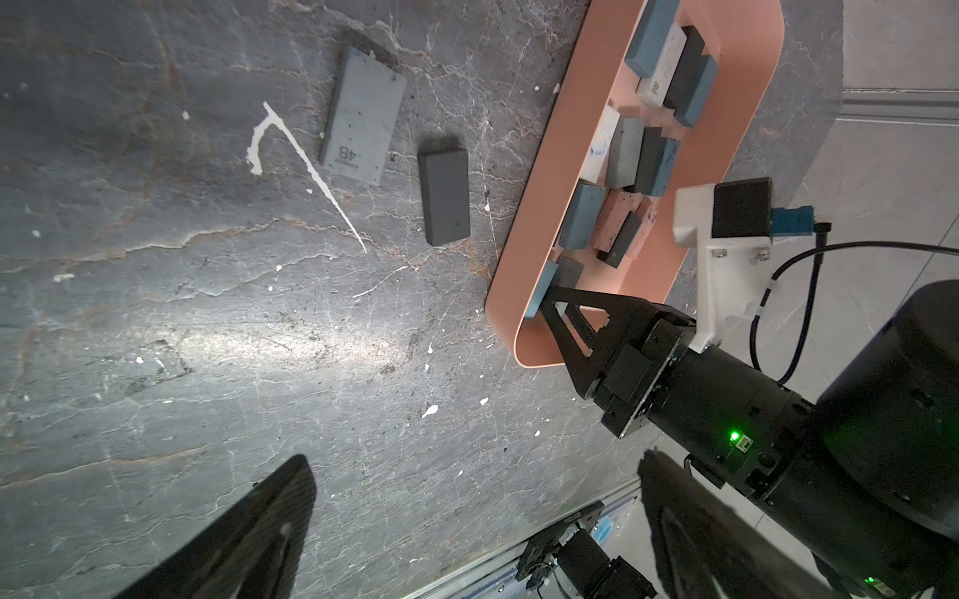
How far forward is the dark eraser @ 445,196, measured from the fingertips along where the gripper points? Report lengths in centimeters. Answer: Estimated 11.4cm.
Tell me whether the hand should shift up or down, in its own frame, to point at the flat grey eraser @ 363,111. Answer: It's up in the gripper's frame.
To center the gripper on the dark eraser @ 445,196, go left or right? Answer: Pretty sure it's left.
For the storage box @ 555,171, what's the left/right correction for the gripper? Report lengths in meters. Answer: 0.044m right, more or less.
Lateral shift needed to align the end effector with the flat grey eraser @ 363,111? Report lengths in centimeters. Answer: It comes to 4.6cm left.
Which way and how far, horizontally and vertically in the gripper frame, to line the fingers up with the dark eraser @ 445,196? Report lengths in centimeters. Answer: It's 1.7cm left and 4.8cm up in the gripper's frame.
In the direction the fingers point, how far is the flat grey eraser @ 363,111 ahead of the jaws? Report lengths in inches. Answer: Still 3.5in.
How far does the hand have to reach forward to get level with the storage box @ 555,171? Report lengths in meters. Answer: Roughly 0.137m ahead of the tips.
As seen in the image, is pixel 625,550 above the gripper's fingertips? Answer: No.
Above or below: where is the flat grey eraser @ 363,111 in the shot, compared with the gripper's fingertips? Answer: In the shot, the flat grey eraser @ 363,111 is above the gripper's fingertips.
